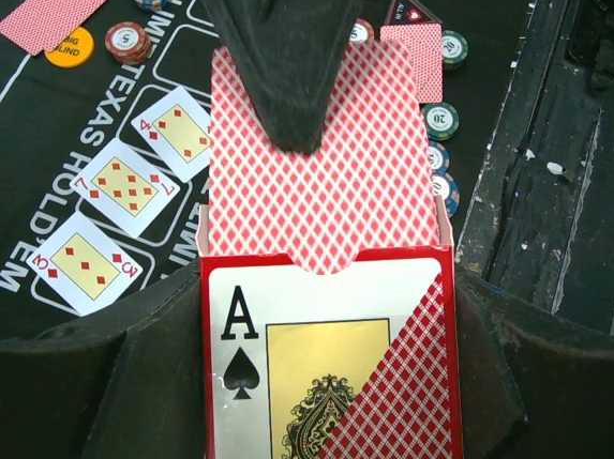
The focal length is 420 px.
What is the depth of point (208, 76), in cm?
43.3
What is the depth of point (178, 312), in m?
0.090
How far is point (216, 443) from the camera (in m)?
0.042
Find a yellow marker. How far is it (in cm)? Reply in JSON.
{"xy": [72, 52], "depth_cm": 43.0}
